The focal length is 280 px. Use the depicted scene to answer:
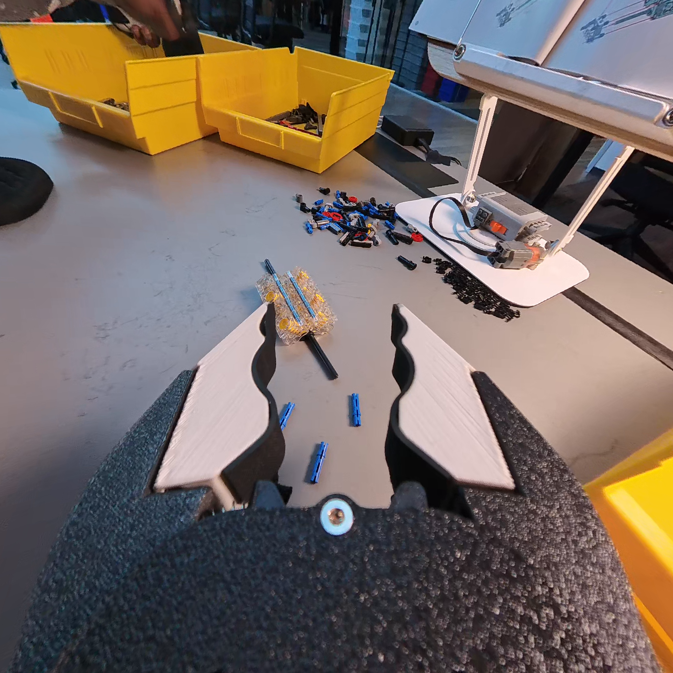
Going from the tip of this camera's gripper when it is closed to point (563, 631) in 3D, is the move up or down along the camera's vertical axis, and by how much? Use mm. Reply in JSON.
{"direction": "down", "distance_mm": 56}

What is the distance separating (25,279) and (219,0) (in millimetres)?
4786

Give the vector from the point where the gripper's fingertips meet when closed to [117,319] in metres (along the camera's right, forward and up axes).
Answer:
(-0.176, 0.073, -0.001)

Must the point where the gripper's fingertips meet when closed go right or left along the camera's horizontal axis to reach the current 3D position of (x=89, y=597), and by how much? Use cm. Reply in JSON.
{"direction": "left", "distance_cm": 4.0}

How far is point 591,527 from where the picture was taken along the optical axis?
0.05 m

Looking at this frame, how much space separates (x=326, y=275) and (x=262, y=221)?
0.12 m

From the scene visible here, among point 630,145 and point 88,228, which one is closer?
point 630,145

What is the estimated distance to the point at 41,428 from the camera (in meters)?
0.17

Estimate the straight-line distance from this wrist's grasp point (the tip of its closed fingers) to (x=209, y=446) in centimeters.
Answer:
9.8

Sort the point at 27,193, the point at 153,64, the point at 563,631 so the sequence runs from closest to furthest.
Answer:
the point at 563,631 < the point at 27,193 < the point at 153,64

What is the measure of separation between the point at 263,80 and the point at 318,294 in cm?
52.0

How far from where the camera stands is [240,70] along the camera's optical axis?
464 millimetres

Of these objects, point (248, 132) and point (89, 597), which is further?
point (248, 132)

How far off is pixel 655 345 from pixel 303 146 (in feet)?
1.59

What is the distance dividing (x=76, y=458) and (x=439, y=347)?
0.21 meters

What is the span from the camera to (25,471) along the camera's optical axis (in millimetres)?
155

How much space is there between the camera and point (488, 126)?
333 mm

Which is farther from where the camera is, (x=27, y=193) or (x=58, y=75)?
(x=58, y=75)

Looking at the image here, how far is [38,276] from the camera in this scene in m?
0.24

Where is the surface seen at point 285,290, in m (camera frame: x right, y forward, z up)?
(-0.044, 0.244, 0.040)

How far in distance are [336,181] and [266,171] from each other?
108 millimetres

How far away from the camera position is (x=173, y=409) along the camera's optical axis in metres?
0.08

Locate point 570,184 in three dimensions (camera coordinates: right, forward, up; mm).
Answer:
(2083, 2513, 1356)

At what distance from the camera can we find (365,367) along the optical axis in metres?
0.23

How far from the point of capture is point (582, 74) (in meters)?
0.22

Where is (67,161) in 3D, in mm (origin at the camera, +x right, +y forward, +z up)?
(-354, 371, 230)

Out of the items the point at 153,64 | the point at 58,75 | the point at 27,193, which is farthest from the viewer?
the point at 58,75
